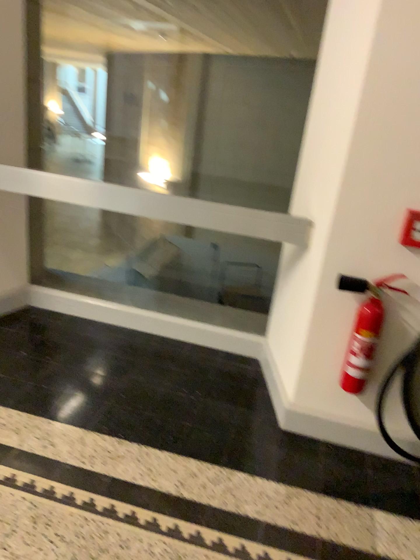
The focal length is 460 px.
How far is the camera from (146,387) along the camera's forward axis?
7.71ft

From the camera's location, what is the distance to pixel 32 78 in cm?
260

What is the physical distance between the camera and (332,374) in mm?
2084

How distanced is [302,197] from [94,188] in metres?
0.98

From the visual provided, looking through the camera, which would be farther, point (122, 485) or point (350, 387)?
point (350, 387)

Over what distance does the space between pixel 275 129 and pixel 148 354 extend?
4.59 feet

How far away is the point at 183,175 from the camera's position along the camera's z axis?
2545mm

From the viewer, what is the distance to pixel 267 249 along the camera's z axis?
8.71ft

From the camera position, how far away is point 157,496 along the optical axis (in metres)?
1.73

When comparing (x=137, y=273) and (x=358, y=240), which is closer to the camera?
(x=358, y=240)

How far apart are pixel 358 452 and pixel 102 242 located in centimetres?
180

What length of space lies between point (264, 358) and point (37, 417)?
1199 mm

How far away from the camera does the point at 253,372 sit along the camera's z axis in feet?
8.53

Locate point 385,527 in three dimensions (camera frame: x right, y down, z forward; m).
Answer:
(0.65, 0.93, 1.74)

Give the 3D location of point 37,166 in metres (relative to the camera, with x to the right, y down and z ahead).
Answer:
(-1.08, -0.70, 2.88)

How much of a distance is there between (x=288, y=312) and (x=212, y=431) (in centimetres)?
67

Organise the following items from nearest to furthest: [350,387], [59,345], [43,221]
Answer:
[350,387], [59,345], [43,221]

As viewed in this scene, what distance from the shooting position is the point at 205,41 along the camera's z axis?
2.31 metres

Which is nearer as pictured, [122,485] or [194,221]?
[122,485]

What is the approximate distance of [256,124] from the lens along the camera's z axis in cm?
236

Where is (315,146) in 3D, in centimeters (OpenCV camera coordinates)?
(46, -58, 205)

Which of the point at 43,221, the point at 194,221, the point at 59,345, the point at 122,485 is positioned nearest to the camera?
the point at 122,485

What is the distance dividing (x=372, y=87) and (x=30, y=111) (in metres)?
1.89
